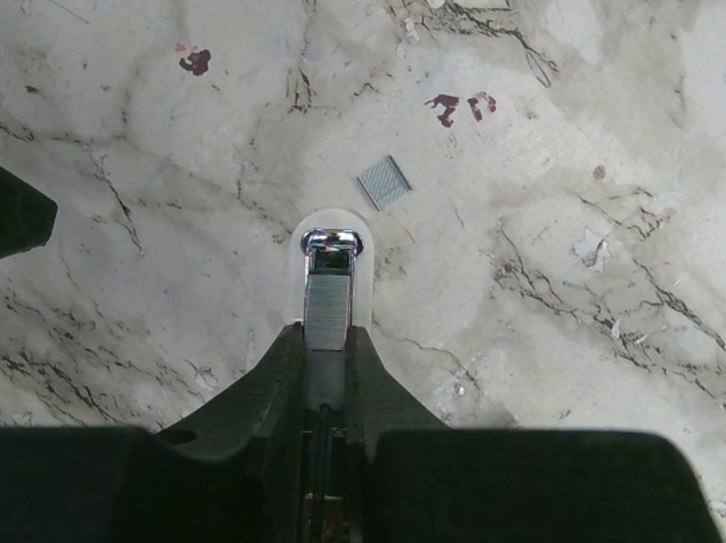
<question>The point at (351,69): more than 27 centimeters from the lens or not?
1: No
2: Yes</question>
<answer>1</answer>
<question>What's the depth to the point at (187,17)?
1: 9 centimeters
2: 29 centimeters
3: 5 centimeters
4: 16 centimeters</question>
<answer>4</answer>
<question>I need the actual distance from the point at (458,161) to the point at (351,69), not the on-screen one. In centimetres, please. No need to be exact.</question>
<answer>4 centimeters</answer>
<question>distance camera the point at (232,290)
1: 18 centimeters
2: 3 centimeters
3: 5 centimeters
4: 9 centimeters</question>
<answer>1</answer>
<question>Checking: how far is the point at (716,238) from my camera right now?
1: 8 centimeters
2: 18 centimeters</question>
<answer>2</answer>
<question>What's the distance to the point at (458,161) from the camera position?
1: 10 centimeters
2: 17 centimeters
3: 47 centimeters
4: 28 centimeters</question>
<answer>2</answer>
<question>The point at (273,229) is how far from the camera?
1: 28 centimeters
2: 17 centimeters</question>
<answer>2</answer>
